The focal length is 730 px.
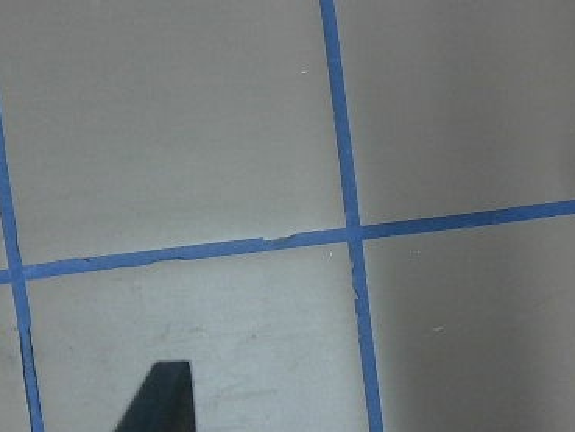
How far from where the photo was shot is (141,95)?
0.52 m

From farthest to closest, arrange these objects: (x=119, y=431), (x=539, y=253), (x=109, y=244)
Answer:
(x=109, y=244) > (x=539, y=253) > (x=119, y=431)

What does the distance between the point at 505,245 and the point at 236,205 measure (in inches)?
7.48

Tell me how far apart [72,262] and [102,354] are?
68 mm

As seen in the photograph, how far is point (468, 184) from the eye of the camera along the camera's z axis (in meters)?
0.50

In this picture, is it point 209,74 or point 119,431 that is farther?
point 209,74

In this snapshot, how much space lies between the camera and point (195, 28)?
0.51 meters

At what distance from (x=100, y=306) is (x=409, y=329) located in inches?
8.58

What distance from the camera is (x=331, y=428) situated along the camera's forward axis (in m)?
0.52

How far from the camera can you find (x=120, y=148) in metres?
0.52

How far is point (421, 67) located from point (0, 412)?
385mm

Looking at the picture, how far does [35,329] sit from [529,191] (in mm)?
360

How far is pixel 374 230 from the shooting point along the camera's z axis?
505 mm

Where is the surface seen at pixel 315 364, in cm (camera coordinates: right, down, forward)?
(2.0, 10.4, 51.8)

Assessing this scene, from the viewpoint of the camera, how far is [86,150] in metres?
0.52

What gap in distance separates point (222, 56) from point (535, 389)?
0.32 metres

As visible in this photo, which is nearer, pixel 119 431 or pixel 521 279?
pixel 119 431

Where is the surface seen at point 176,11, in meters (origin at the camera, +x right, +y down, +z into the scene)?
(-0.076, -0.141, 0.508)

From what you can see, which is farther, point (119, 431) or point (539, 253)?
point (539, 253)

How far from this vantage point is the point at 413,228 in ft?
1.65

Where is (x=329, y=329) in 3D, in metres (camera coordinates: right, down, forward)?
(0.030, 0.080, 0.515)

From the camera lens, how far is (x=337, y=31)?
1.632ft

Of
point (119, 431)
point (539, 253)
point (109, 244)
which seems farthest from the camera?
point (109, 244)
